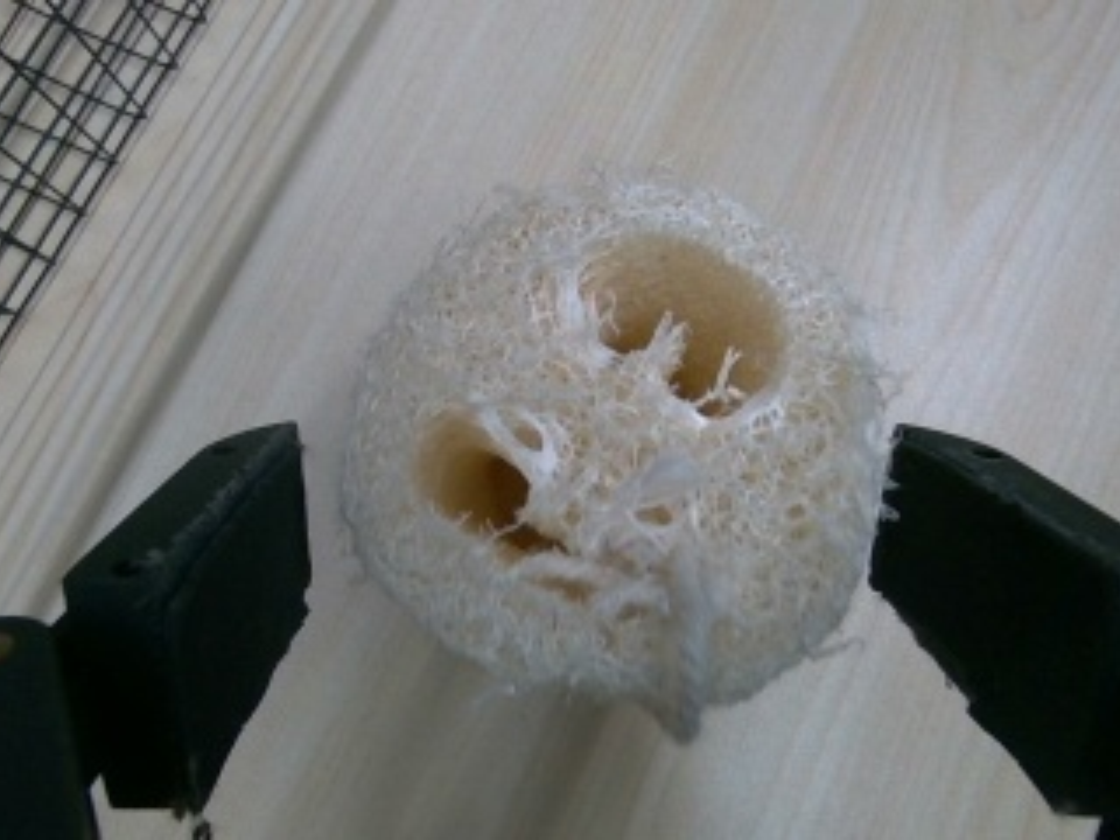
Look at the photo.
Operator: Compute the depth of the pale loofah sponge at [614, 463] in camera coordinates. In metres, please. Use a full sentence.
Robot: In this image, the depth of the pale loofah sponge at [614, 463] is roughly 0.082 metres.
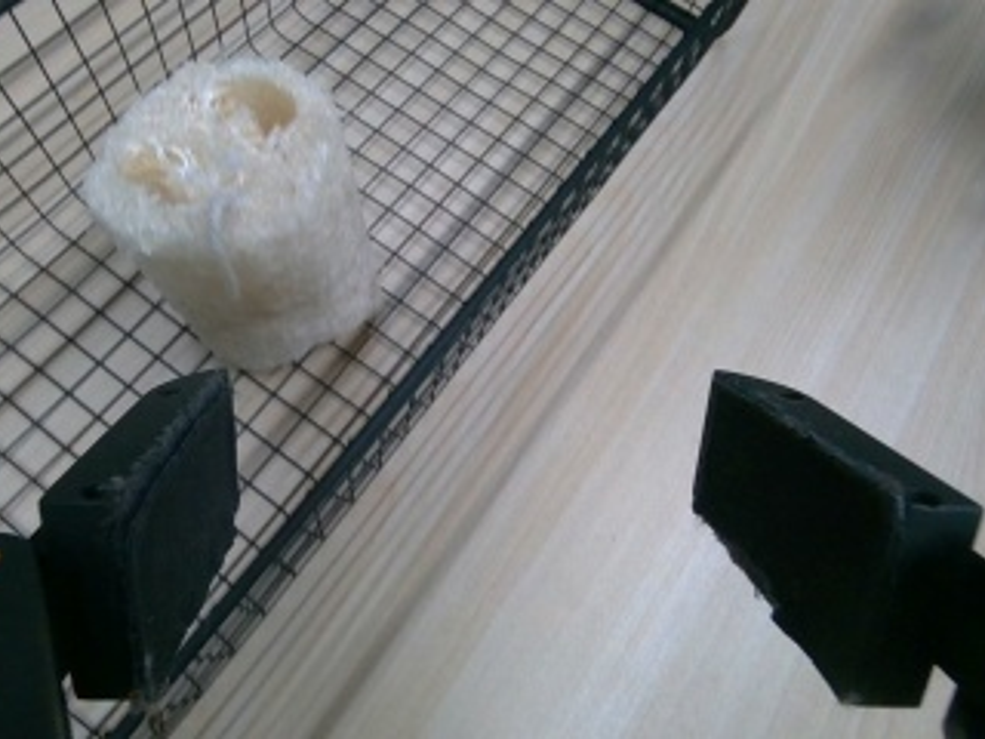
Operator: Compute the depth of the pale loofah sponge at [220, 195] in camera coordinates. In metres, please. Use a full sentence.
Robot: In this image, the depth of the pale loofah sponge at [220, 195] is roughly 0.143 metres.
